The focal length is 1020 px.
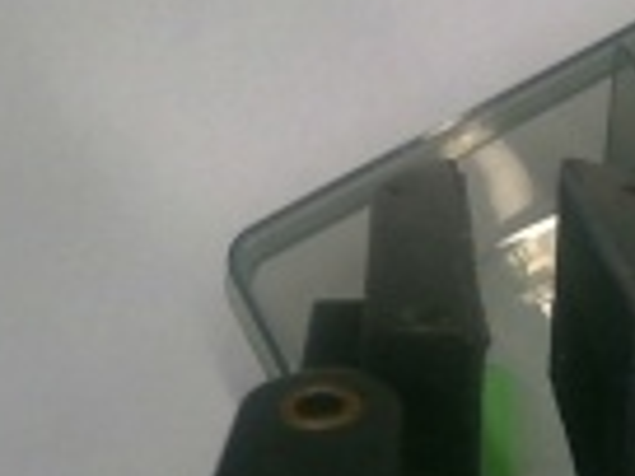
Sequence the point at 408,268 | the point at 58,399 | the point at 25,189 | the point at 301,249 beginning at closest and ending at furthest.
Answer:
the point at 408,268, the point at 301,249, the point at 58,399, the point at 25,189

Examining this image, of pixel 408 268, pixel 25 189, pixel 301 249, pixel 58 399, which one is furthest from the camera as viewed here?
pixel 25 189

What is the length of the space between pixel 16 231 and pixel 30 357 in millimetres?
26

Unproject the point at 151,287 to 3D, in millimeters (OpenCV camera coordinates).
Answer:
(-29, 9, 187)

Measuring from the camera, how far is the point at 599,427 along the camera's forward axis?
8.0cm

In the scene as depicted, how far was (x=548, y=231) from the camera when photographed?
6.97 inches

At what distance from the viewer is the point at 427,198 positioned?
0.103 meters

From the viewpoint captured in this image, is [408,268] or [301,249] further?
[301,249]

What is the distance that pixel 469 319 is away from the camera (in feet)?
0.258

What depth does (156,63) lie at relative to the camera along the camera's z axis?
0.209 m

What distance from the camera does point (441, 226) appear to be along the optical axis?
0.095 metres

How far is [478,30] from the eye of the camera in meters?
0.197

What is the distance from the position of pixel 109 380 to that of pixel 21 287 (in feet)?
0.088

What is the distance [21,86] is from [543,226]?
0.362 ft

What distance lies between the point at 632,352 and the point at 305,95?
0.132 metres

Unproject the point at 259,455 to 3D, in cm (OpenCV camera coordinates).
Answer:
(-0.4, 1.4, 6.8)

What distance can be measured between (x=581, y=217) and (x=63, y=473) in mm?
114

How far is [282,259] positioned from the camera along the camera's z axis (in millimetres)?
136

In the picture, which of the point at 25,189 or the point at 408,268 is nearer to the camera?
the point at 408,268

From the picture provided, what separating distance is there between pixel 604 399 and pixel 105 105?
14.8 cm

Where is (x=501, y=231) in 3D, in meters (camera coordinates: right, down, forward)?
(0.033, -0.001, 0.176)

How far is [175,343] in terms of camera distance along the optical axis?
181mm
